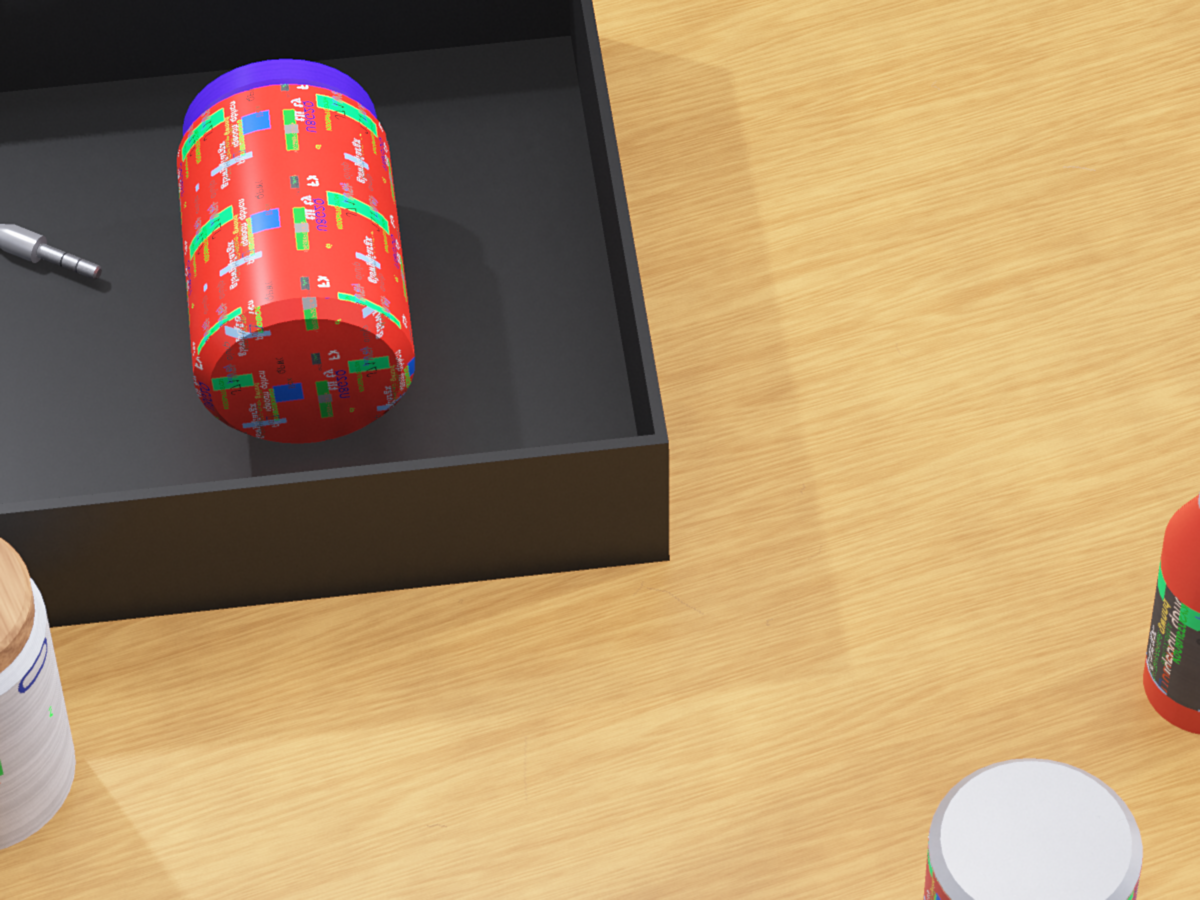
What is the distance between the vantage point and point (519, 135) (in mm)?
1751

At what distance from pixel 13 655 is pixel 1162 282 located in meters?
0.532

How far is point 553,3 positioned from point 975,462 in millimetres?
299

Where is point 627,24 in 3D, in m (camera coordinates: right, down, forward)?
(0.012, -0.190, 1.797)

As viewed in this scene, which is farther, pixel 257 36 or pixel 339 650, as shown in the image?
pixel 257 36

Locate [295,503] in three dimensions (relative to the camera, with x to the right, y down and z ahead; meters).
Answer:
(-0.117, 0.021, 1.549)

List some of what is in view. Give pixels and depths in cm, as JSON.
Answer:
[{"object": "jar", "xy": [292, 254], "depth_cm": 159.1}]

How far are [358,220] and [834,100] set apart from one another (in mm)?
258

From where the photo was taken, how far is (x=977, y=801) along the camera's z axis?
1400 millimetres

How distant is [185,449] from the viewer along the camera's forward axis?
5.392 ft

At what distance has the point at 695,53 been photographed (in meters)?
1.785

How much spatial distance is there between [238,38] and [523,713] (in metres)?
0.372

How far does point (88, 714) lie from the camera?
156.4 cm

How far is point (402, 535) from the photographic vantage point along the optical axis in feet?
5.161

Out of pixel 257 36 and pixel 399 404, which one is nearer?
pixel 399 404

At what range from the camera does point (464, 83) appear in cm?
177.2

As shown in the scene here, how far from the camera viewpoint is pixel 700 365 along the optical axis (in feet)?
5.482

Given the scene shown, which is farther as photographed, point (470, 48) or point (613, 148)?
point (470, 48)
